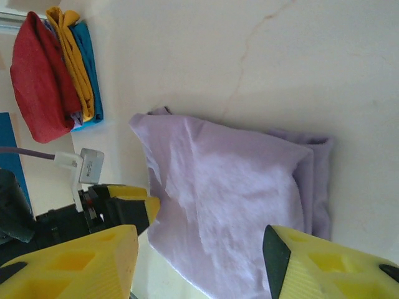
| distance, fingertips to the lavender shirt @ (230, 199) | 5.4 inches |
